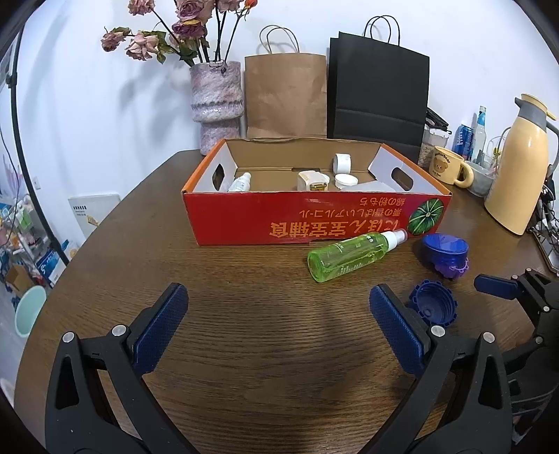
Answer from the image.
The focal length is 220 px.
Guess how far point column 266, row 388 is from the lens. No need to be exact. 117 millimeters
What's the camera's distance to point column 402, row 114? No need to be exact. 418 millimeters
Tell me how far into the scene point column 177, row 245 sits, measured from the camera. No need to be exact. 239 millimeters
Do you think point column 262, row 208 or point column 123, row 96 is closer to the camera? point column 262, row 208
Can you tell how far point column 382, row 175 is from the camera? No need to be exact. 378 millimeters
Need depth of point column 103, row 140 from the camera. No need to be exact. 556 millimeters
Please give distance of point column 123, row 96 from point column 382, row 175. No need to be exact. 780 millimeters
